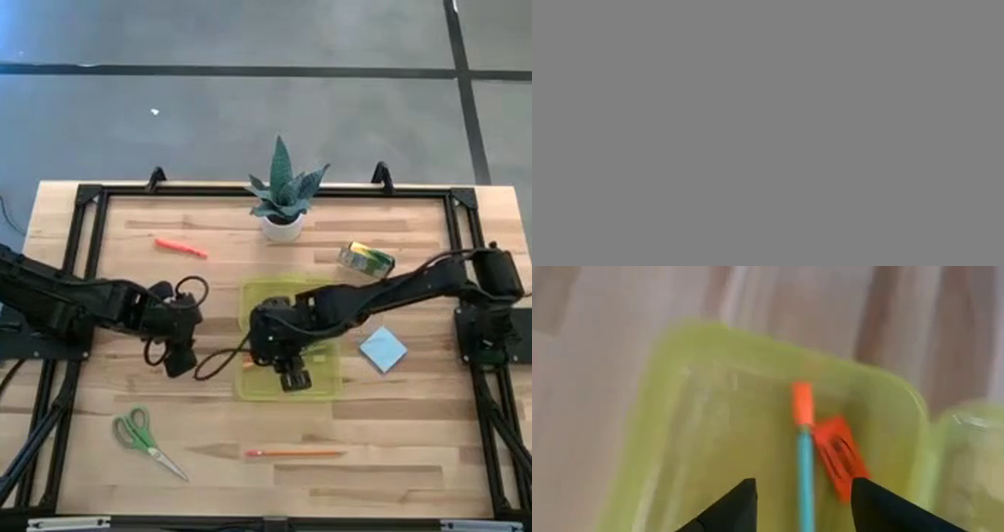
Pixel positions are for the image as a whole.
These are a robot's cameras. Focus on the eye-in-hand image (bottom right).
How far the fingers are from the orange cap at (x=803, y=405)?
The orange cap at (x=803, y=405) sits 79 millimetres from the gripper's fingertips.

